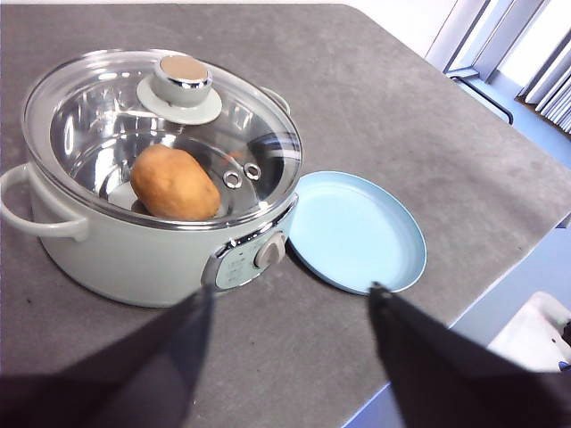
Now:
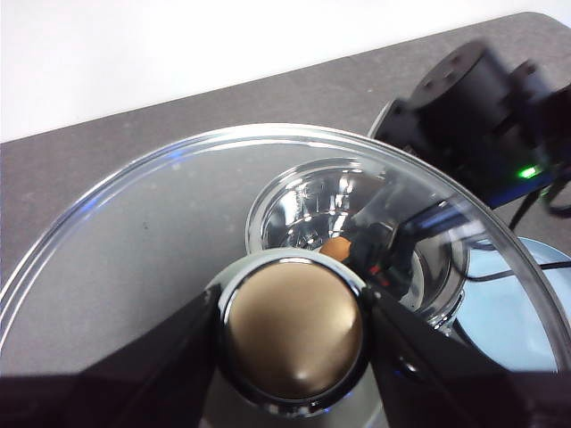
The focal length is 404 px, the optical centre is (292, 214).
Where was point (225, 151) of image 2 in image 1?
out of view
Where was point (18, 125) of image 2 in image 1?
out of view
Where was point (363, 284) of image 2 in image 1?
moved
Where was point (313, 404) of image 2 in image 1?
moved
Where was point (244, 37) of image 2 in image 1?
out of view
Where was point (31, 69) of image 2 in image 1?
out of view
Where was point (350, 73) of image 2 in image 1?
[178, 18]
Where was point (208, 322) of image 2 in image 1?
on the gripper
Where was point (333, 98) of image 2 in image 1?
[158, 37]
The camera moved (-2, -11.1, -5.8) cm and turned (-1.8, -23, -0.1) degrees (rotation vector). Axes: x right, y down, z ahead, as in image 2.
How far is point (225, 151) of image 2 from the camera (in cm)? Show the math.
In image 1: out of view, so can't triangulate
Estimated depth ≈ 19.9 cm
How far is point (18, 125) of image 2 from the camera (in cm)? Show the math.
In image 1: out of view, so can't triangulate
Estimated depth ≈ 72.3 cm
